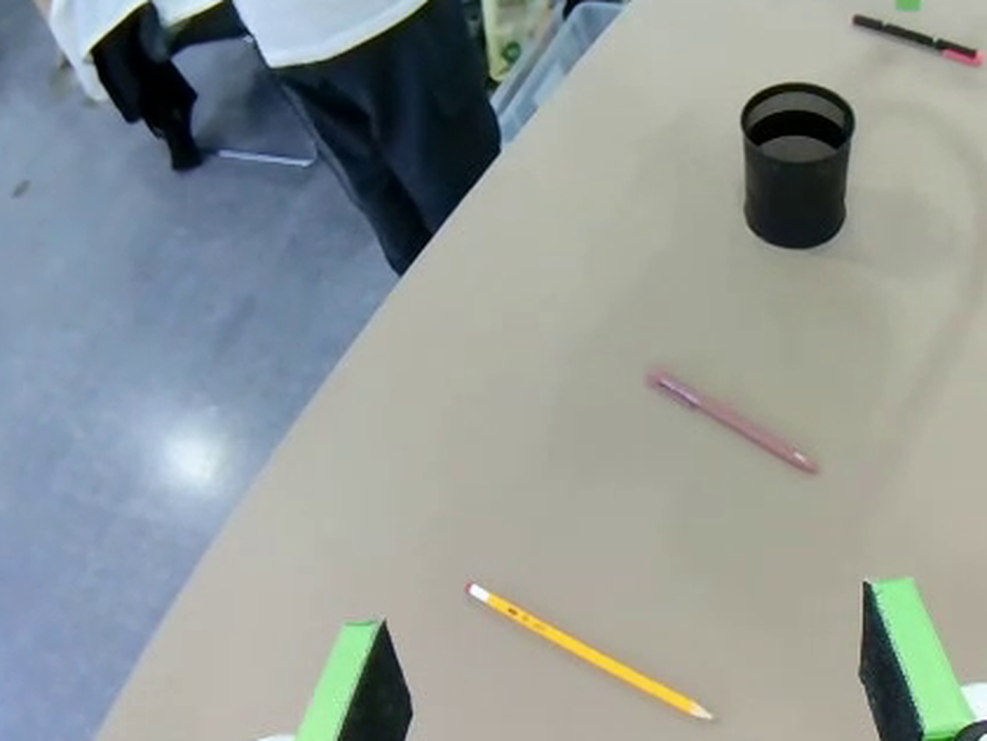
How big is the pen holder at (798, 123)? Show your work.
Actual size: about 12.7 cm
Edges: (798, 83), (798, 247)
Size in pixels = 247 - 83 = 164 px
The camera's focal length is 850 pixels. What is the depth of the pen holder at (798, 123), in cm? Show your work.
Distance from the camera = focal length * actual size / size in pixels = 850 * 12.7 / 164 = 65.8 cm
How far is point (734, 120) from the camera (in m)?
0.727
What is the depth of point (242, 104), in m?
2.404
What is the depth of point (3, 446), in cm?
189.7
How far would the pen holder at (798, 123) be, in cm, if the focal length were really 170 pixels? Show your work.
Distance from the camera = focal length * actual size / size in pixels = 170 * 12.7 / 164 = 13.2 cm
